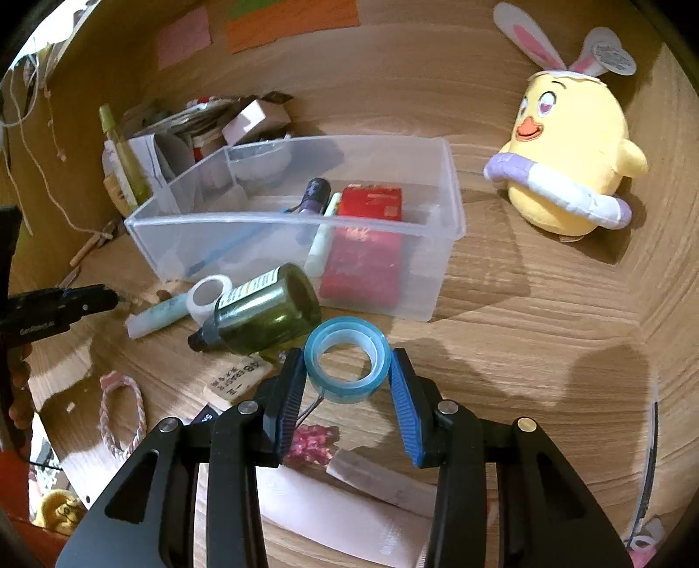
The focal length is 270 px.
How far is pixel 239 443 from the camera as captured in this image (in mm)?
57

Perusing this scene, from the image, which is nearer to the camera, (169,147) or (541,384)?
(541,384)

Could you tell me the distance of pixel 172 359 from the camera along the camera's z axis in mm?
168

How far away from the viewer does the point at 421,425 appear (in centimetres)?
6.7

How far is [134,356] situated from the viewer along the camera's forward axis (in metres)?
0.171

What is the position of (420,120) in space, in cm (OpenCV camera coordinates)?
(10.0, -22.4, 29.6)

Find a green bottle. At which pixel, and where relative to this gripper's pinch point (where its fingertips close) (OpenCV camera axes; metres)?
(266, 313), offset (-0.041, -0.025, 0.007)

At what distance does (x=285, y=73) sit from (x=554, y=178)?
362 mm

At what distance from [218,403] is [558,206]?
273mm

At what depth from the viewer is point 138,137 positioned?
254 mm

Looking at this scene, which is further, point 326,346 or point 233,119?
point 233,119

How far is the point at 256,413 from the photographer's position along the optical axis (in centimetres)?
7.0

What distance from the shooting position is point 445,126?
0.951 ft

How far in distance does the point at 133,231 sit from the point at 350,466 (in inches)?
9.49

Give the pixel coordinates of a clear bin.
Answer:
[441,244]

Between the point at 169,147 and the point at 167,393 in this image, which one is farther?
the point at 169,147

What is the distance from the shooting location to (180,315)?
0.188m

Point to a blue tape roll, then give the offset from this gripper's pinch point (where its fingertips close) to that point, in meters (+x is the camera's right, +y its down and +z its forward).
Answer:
(347, 365), offset (0.001, 0.008, 0.027)

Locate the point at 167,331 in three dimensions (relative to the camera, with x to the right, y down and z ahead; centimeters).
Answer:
(-14.7, 3.4, 18.7)

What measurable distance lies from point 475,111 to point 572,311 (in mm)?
265
